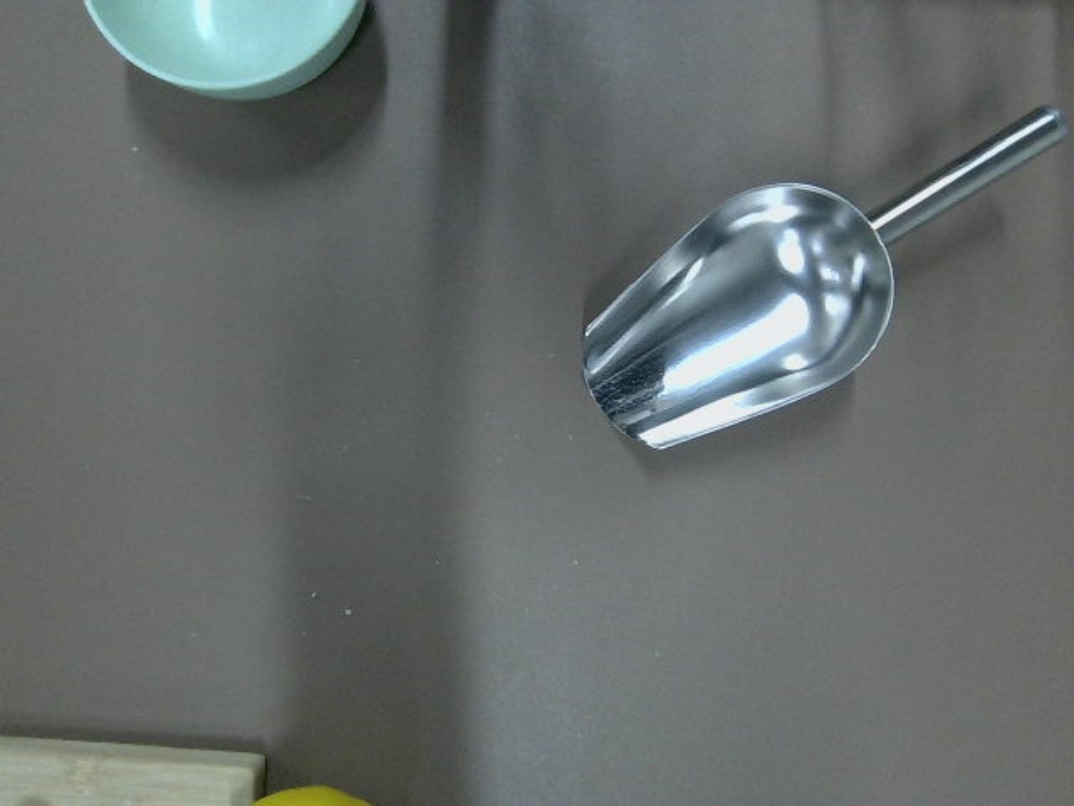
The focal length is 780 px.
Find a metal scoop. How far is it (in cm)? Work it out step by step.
Position in the image: (739, 321)
Edge pixels: (794, 183), (868, 356)
Size in the image = √((868 - 794)² + (356 - 183)²) = 188 px
Physical size ≈ 8.8 cm
Distance = focal length × physical size / size in the image = 780 × 8.8 / 188 = 36.5 cm
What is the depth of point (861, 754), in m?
0.39
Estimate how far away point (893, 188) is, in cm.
39.3
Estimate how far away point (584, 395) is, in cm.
39.3
